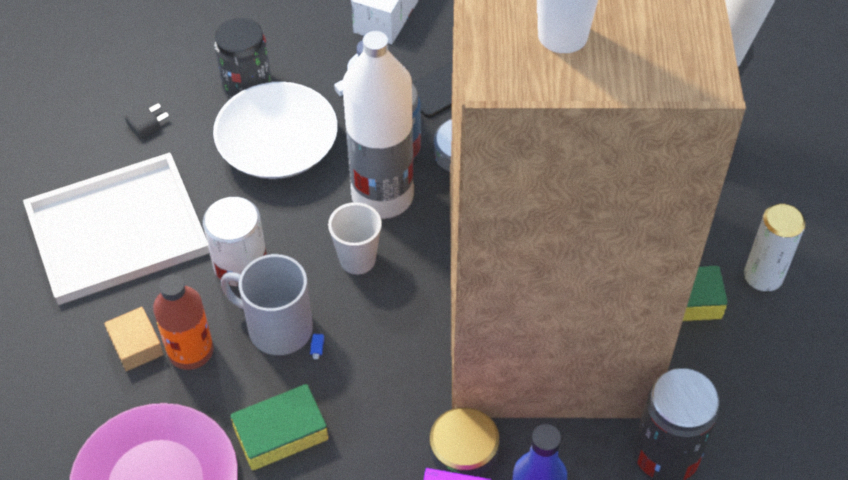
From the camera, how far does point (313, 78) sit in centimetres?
199.6

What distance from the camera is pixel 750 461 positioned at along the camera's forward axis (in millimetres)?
1623

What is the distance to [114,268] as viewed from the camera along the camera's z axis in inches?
70.48

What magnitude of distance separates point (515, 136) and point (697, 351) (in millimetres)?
623

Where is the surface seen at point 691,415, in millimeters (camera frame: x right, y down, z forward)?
(304, 200, 1488)

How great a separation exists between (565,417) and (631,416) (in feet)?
0.27

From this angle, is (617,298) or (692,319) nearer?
(617,298)

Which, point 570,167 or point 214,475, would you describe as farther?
point 214,475

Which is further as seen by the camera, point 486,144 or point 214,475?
point 214,475

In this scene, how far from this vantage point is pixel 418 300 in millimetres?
1762

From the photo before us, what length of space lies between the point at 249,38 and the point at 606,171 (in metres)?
0.80

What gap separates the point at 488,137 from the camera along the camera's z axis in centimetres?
121.1

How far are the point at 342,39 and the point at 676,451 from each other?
871 mm

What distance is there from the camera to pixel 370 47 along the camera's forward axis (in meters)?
1.61

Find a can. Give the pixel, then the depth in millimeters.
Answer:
[464,442], 1601 millimeters

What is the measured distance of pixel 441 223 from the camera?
72.31 inches

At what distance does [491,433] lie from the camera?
1608 millimetres

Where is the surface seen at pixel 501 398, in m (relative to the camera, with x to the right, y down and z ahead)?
(0.096, 0.196, 1.619)
